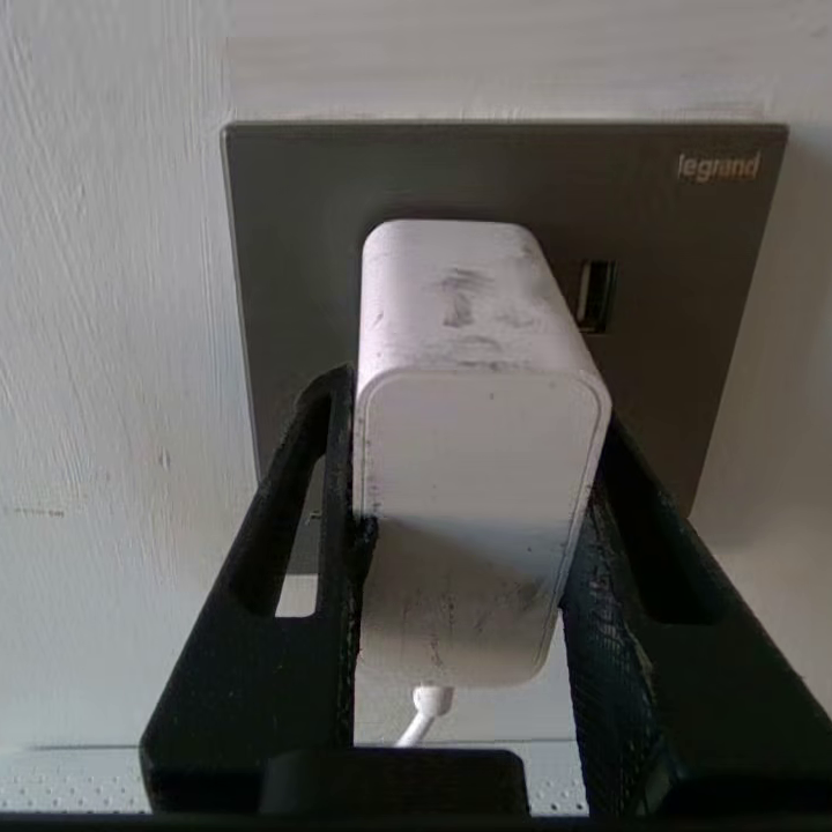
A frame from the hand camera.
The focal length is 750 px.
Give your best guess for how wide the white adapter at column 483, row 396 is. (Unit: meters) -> 0.030 m
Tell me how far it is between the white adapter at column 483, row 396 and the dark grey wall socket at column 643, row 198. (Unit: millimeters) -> 61 mm
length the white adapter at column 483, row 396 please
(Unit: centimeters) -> 7.4 cm
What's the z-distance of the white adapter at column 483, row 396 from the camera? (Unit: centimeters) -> 8.9 cm
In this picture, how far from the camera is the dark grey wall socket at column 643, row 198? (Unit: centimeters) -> 12.7 cm
